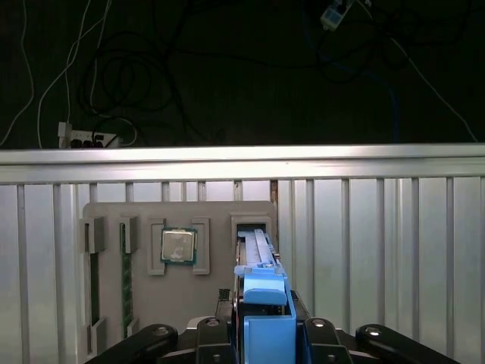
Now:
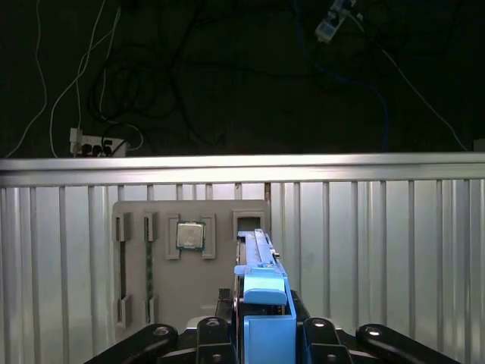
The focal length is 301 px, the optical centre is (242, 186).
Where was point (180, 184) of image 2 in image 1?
[167, 182]
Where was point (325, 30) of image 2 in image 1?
[331, 17]
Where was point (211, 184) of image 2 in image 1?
[204, 182]
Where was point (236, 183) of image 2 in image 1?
[235, 181]
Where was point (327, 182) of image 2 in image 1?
[346, 179]
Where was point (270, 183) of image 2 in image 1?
[276, 180]
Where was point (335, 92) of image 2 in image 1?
[341, 84]
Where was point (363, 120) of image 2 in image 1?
[371, 114]
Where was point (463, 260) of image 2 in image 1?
out of view
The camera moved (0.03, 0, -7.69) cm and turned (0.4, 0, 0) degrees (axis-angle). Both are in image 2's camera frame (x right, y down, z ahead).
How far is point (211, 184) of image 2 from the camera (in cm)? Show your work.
In image 1: (204, 182)
Lens distortion: small
Corrected for the turn = (204, 182) rotated by (-0.4, 0, 0) degrees = (204, 184)
Disparity in x = 204 - 211 = -7 px, too small to triangulate
Depth by eye ≈ 41.0 cm
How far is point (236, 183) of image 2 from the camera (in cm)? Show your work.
In image 1: (235, 181)
Lens distortion: small
Corrected for the turn = (235, 181) rotated by (-0.4, 0, 0) degrees = (235, 183)
Disparity in x = 235 - 236 = -1 px, too small to triangulate
Depth by eye ≈ 41.0 cm
